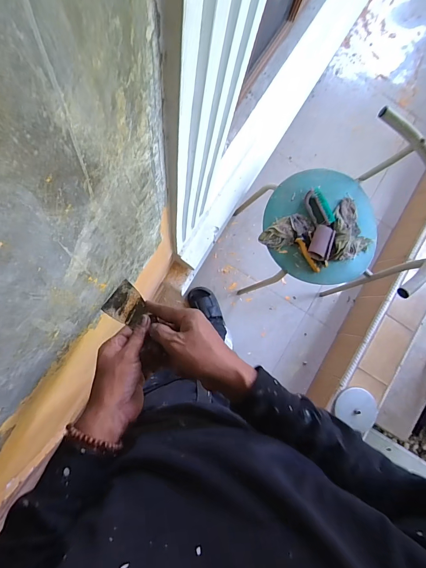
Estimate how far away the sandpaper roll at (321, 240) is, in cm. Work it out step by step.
Edge pixels: (326, 225), (316, 260)
Actual size ≈ 11.6 cm
Size in the image = sqrt((326 - 316)^2 + (260 - 225)^2) = 36 px
Focal length ≈ 320 px
Distance = focal length * actual size / size in the image = 320 * 11.6 / 36 = 103.1 cm
